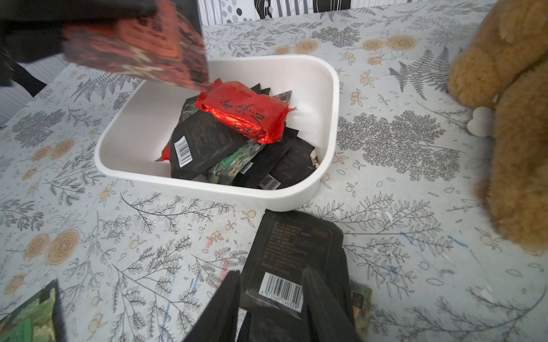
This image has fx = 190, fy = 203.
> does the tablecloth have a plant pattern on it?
yes, leaves and branches
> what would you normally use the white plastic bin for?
It's for holding and storing small items.
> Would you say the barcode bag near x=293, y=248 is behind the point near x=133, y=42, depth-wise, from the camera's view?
Yes
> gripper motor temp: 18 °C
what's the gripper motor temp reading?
18 °C
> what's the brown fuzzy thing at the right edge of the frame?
looks like a teddy bear
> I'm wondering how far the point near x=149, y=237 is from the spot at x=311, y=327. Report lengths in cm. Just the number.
20.1
